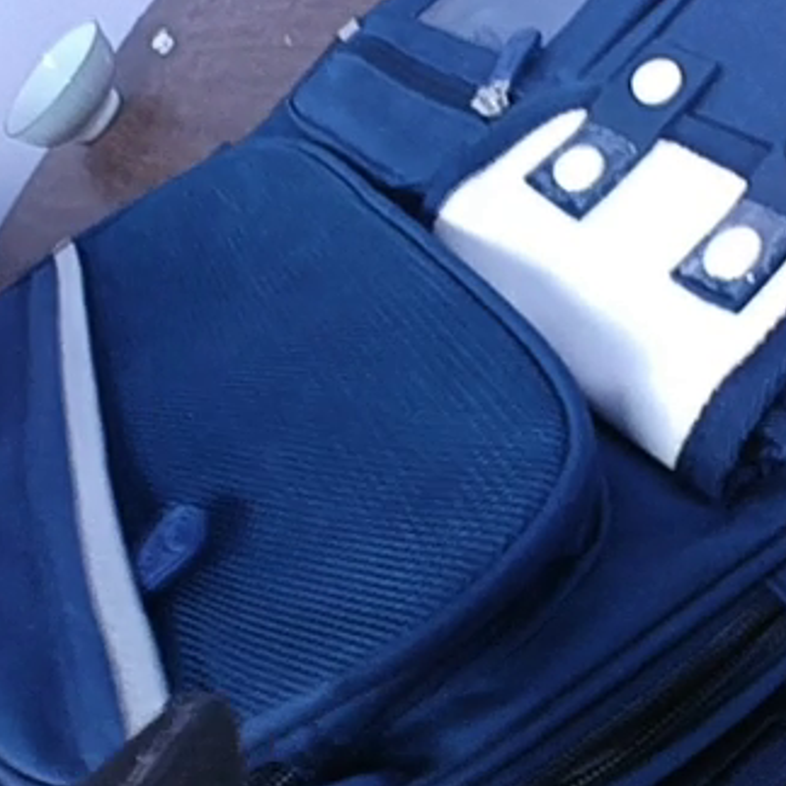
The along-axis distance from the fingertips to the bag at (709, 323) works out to 9.1 cm.
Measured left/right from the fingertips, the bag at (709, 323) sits 3.9 cm right.
